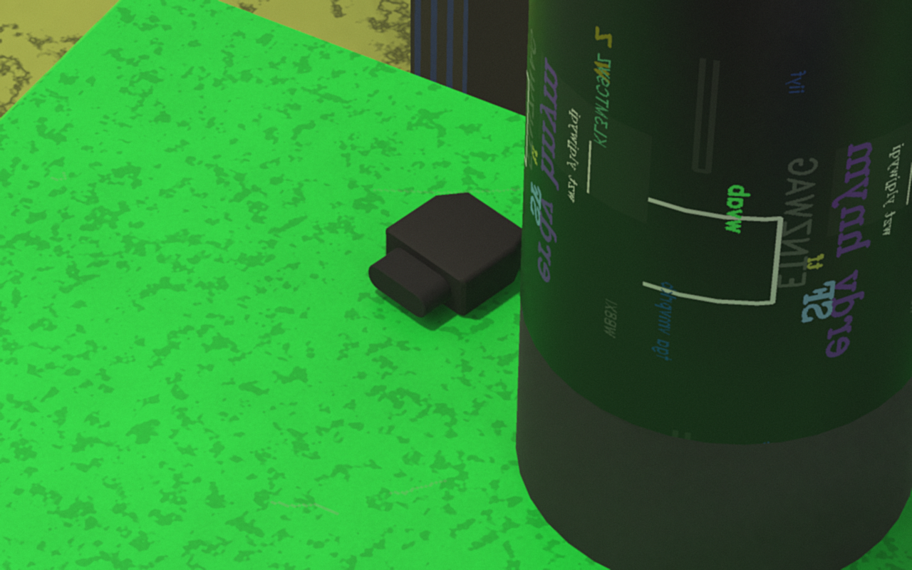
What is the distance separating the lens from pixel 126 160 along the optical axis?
30.31 inches

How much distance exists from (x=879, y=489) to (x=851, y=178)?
8.6 cm

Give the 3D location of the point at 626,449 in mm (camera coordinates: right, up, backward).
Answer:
(30, -29, -666)

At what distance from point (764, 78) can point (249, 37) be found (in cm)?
22.1

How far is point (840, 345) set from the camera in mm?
646

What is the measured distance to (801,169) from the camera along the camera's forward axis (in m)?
0.613

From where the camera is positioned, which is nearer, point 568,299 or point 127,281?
point 568,299

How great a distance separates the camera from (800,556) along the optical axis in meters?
0.681

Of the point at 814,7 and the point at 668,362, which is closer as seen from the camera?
the point at 814,7

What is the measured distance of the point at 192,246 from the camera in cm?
75.1

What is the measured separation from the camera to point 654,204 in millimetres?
624

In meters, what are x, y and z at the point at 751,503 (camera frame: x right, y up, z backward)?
(0.053, -0.039, -0.668)

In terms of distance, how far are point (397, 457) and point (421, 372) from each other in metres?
0.023

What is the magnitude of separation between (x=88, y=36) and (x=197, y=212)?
0.200 ft

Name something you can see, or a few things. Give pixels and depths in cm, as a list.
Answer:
- plug (448, 256): 73.6 cm

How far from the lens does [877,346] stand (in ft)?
2.139

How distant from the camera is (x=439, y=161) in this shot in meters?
0.771

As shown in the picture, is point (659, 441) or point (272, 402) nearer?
point (659, 441)
